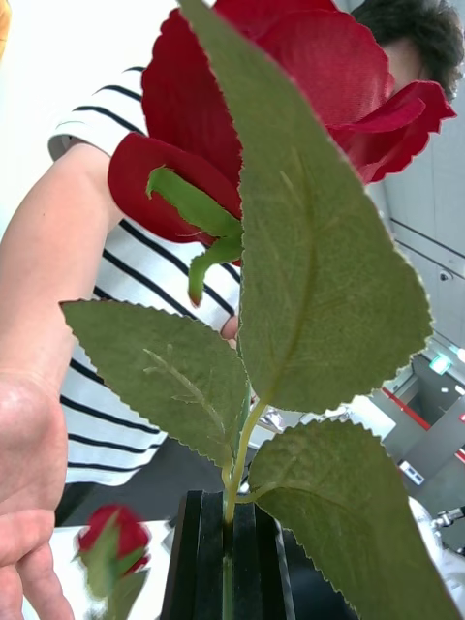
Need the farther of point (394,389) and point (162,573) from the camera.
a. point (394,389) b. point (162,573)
a
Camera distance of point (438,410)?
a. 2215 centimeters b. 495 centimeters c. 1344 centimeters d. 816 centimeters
b
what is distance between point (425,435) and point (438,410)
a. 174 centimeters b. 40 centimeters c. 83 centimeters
b
